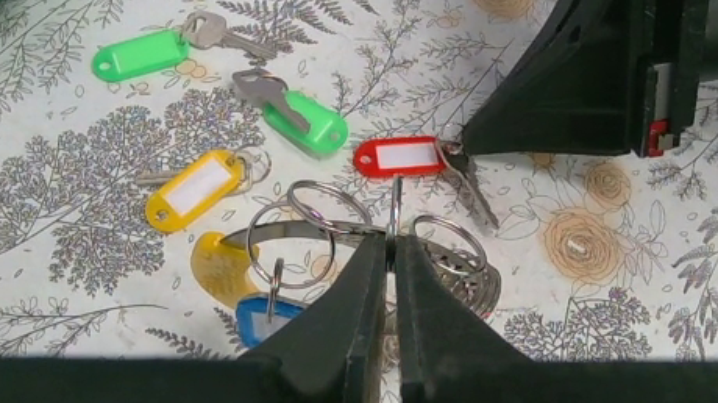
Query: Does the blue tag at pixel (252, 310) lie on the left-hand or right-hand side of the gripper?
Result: left
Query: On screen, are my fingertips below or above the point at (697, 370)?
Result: above
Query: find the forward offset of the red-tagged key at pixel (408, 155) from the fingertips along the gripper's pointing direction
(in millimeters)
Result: approx. 120 millimeters
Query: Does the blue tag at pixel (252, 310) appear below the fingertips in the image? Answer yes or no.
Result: yes
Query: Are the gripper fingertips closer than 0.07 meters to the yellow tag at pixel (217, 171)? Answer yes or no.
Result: no
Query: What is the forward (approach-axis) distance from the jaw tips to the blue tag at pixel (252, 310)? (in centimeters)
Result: approx. 3 centimeters
